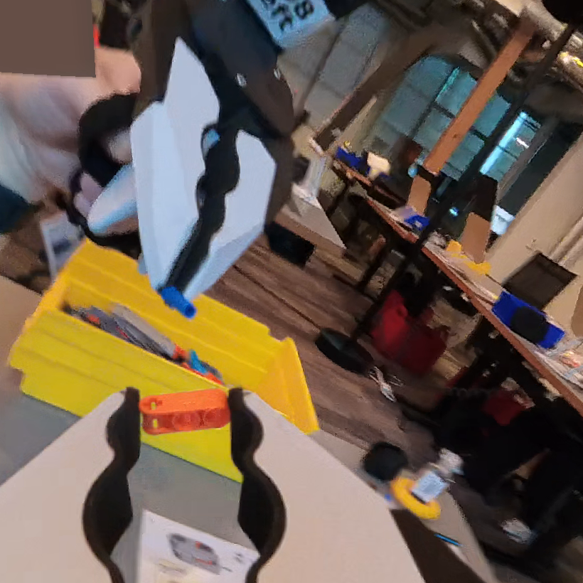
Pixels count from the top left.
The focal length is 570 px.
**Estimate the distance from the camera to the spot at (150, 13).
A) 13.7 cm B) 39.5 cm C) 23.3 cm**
C) 23.3 cm

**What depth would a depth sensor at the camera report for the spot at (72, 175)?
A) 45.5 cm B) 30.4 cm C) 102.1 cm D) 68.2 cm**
B) 30.4 cm

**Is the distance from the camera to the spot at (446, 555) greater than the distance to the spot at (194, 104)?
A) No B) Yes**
A) No

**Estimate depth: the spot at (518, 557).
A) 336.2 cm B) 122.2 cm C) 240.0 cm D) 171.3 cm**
C) 240.0 cm

